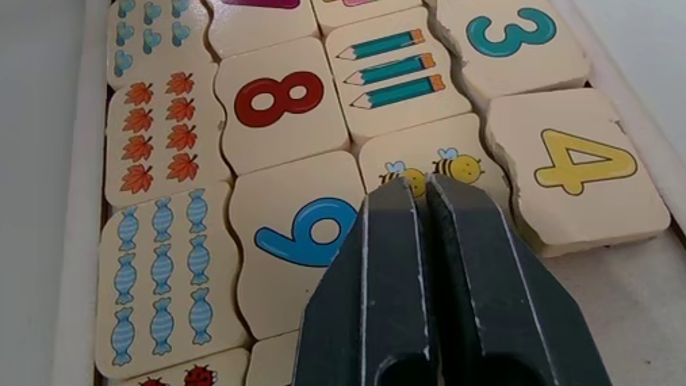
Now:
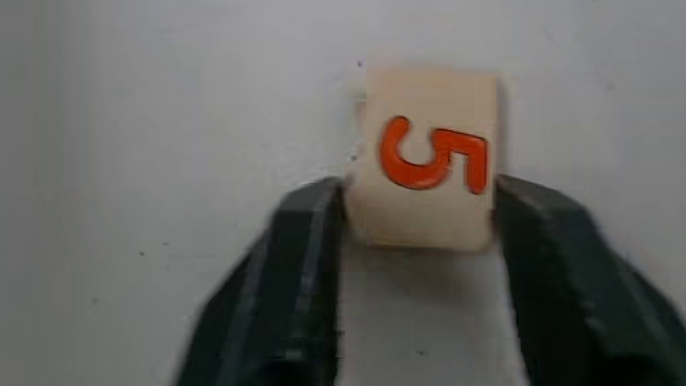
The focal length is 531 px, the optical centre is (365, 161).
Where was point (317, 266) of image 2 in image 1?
on the gripper
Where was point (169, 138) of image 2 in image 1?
out of view
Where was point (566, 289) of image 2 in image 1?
on the gripper
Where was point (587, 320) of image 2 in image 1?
on the gripper
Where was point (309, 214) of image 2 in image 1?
on the gripper
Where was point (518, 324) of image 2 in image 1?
on the gripper
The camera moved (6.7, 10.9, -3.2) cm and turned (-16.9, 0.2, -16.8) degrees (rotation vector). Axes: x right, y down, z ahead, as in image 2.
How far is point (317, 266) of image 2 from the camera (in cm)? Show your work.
Match in image 1: it moves with the camera, so can't triangulate
Depth by eye ≈ 7.0 cm
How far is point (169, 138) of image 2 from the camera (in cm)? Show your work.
Match in image 1: out of view, so can't triangulate
Depth by eye ≈ 10.5 cm
